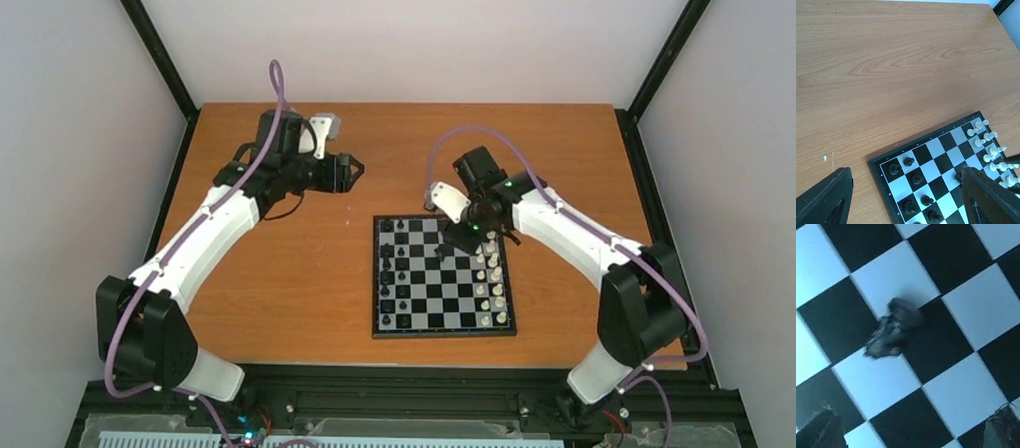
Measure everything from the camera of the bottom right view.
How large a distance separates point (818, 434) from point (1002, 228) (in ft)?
0.46

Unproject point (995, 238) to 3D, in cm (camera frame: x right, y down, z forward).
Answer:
(4.3, -4.8, 18.1)

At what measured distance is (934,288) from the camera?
0.601 ft

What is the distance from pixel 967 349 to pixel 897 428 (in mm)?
52

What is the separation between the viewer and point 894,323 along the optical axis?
6.87 inches

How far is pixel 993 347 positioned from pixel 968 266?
4.1 cm

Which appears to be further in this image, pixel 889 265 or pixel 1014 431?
pixel 889 265

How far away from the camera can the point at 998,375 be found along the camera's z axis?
0.624 ft

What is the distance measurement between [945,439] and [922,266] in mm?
86

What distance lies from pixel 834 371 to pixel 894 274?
55 millimetres

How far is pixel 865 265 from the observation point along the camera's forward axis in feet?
0.59

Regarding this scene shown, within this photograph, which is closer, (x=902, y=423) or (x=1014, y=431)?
(x=1014, y=431)

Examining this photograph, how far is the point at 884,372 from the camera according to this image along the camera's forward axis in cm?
18.8

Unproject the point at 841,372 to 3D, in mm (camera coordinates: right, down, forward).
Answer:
(-32, 17, 187)

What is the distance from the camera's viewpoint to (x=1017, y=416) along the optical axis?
193 millimetres

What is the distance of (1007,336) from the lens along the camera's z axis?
188mm

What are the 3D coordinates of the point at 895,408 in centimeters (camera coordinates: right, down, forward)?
(-0.6, 3.5, 19.0)

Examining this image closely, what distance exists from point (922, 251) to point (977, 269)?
0.03 meters

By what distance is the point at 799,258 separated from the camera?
0.18 meters

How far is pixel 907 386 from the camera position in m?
0.19
